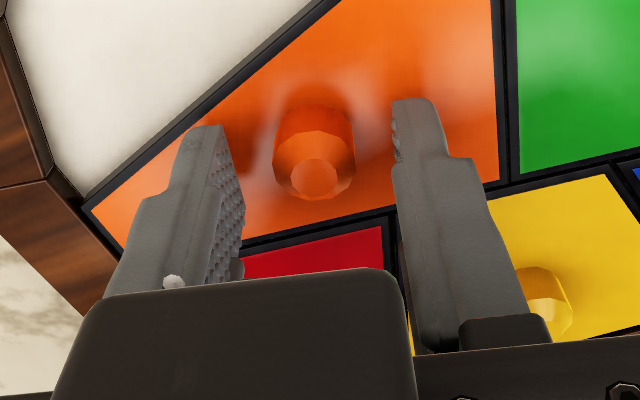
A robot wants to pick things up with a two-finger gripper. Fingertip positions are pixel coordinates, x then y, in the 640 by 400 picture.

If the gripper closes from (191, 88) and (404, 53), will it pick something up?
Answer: No

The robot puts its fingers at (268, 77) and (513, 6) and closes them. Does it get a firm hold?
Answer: No

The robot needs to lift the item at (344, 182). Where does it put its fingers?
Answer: [[230, 144], [397, 148]]

